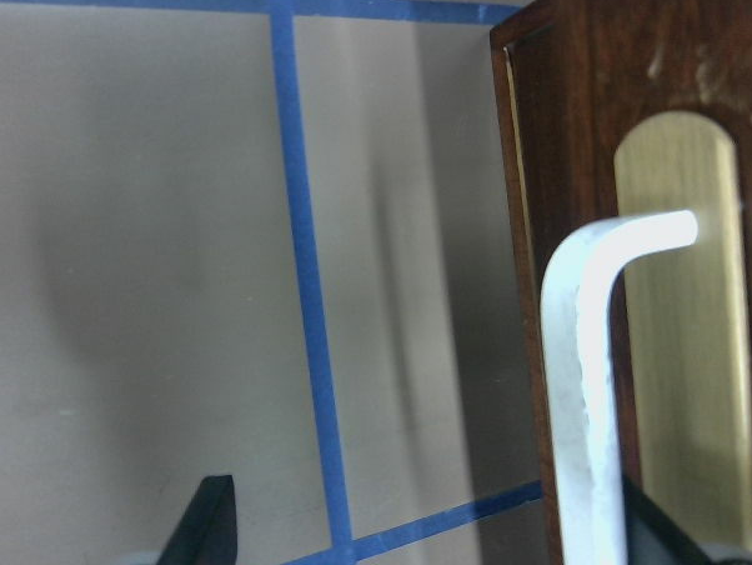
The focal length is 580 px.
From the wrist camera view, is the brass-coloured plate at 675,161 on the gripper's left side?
No.
